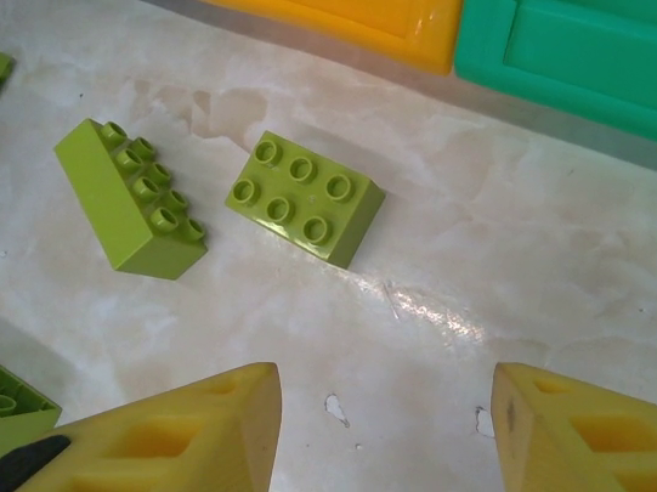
sideways offset of the legos at (305, 199) from fingertips (millimeters; use signs: + is right) = -27
alignment offset from the gripper's centerline to the containers at (627, 44) (millimeters; positive means right and up) = 63, 57
fingertips to the legos at (305, 199) along approach axis (millimeters) = 81
forward gap from the fingertips along the gripper's axis to the containers at (627, 44) (millimeters) = 61
